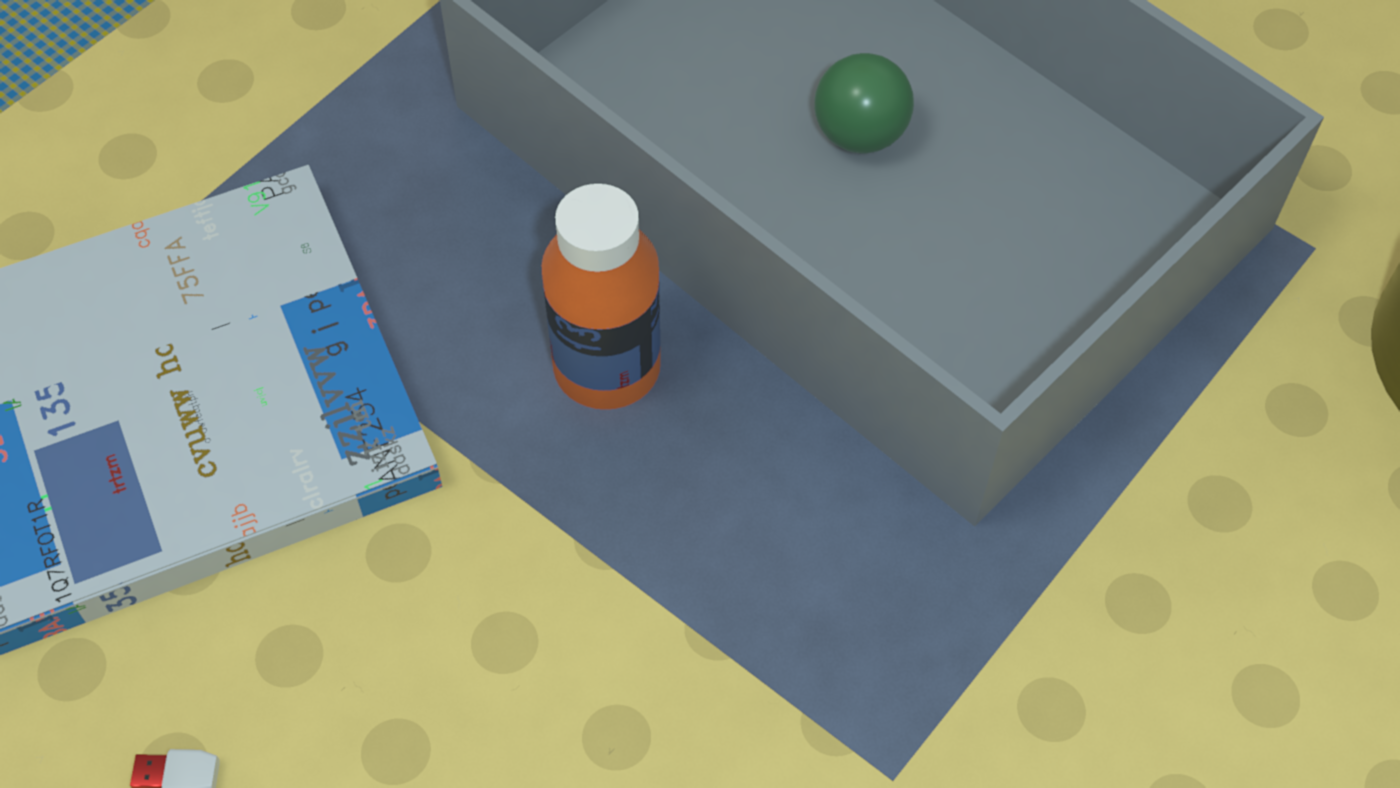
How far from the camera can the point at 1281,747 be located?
2.248 ft

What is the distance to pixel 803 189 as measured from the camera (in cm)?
81.0

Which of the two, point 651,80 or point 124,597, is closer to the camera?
point 124,597

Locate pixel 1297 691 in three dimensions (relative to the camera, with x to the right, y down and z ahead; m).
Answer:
(0.222, 0.111, 0.697)

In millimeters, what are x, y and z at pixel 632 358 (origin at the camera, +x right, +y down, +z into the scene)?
(-26, -14, 729)

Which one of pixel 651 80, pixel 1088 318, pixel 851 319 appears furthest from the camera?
pixel 651 80

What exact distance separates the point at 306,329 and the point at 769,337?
18.6cm

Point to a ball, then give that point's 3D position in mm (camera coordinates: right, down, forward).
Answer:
(864,103), at (69, -122, 786)

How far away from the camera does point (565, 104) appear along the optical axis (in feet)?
2.47

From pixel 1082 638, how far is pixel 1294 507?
10.5 centimetres

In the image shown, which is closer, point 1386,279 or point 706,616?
point 706,616

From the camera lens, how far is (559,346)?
72.9 cm

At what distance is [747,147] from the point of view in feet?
2.69

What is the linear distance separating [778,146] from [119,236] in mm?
282

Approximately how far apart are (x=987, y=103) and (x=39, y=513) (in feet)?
1.43

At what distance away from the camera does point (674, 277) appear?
2.574 feet

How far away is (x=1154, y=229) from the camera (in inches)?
31.51

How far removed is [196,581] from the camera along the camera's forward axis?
71.6 cm
